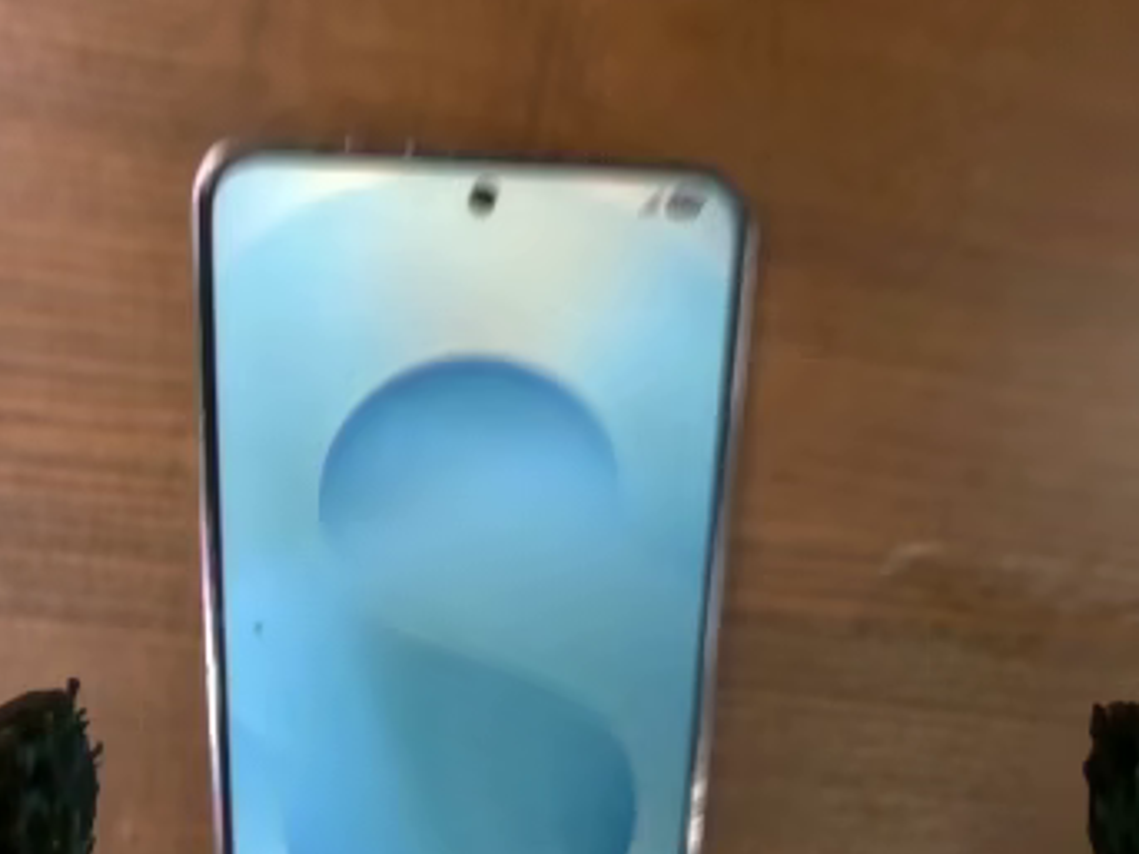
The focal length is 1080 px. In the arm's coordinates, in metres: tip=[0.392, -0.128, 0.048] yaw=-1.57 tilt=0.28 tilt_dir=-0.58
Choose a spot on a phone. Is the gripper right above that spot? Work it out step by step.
Phone: at (473, 314)
Where the gripper would land: (540, 520)
Gap right in the image ≈ -0.010 m
Gap up in the image ≈ 0.030 m
Image right, in the arm's axes = (cos(yaw), sin(yaw)) = (cos(-1.57), sin(-1.57)) = (0.001, -1.000)
Image up, in the arm's axes = (-sin(yaw), cos(yaw)) = (1.000, 0.001)
Move = gap right × image right + gap up × image up = -0.010 × (0.001, -1.000) + 0.030 × (1.000, 0.001) = (0.030, 0.010) m
Goal = tip + move = (0.392, -0.128) + (0.030, 0.010) = (0.422, -0.118) m
Length of the move = √(0.030² + 0.010²) = 0.032 m
Lined up (within 0.02 m)? 0.032 ≥ 0.02, so no
